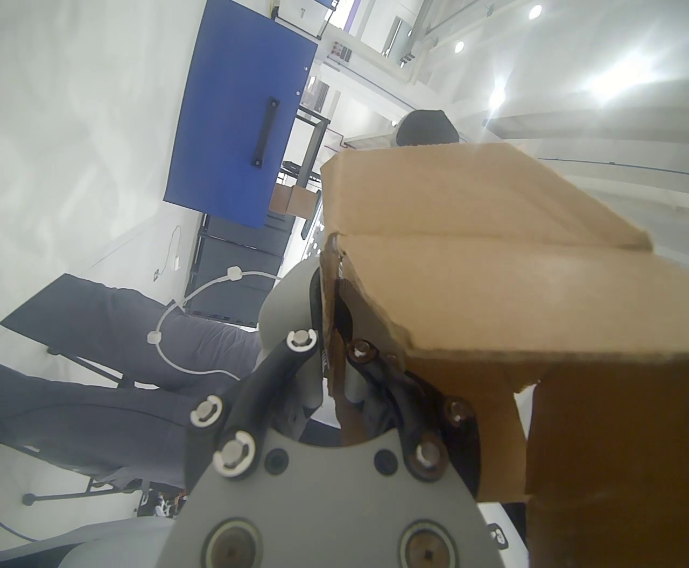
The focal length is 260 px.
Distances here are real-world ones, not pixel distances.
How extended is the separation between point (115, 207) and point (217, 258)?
4399 mm

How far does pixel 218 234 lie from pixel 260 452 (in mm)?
4615

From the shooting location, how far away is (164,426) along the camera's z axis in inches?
20.84

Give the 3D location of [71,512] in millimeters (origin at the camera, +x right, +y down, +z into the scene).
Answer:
(-1469, 1276, 1238)

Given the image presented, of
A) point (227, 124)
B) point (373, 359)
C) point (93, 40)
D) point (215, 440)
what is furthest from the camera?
point (227, 124)

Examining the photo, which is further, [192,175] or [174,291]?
[174,291]

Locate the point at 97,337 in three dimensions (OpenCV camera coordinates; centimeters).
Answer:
(-59.4, 13.5, 61.3)

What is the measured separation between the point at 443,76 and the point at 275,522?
6946mm

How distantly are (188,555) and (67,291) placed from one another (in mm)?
870

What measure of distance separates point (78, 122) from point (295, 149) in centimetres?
392.3

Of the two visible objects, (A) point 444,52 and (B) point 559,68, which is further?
(A) point 444,52

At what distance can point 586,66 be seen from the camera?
127.36 inches

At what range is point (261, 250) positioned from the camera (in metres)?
4.44

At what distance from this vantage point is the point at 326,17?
4250 mm

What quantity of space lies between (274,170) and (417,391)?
59.4 centimetres

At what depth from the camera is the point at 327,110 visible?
6080 millimetres

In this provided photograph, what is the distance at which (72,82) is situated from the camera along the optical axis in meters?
0.17

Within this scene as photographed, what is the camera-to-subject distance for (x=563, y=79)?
3590 mm

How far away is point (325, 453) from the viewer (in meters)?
0.06

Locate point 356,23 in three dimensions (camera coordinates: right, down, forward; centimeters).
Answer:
(41.0, -491.9, 458.7)

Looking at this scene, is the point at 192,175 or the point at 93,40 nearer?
the point at 93,40

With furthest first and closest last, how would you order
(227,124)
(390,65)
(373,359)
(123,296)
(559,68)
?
(390,65)
(559,68)
(123,296)
(227,124)
(373,359)

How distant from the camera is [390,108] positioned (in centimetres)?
501.2
